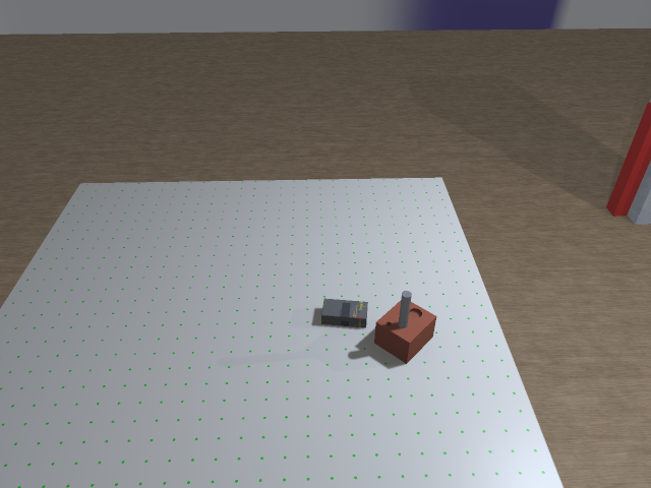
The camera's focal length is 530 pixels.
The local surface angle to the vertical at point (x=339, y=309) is 90 degrees.
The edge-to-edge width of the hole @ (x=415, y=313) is 0.02 metres.
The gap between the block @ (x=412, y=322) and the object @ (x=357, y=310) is 0.03 metres.
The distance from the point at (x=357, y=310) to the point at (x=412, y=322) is 0.09 metres.
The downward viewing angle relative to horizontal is 38 degrees.
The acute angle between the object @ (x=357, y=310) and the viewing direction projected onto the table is 84 degrees.
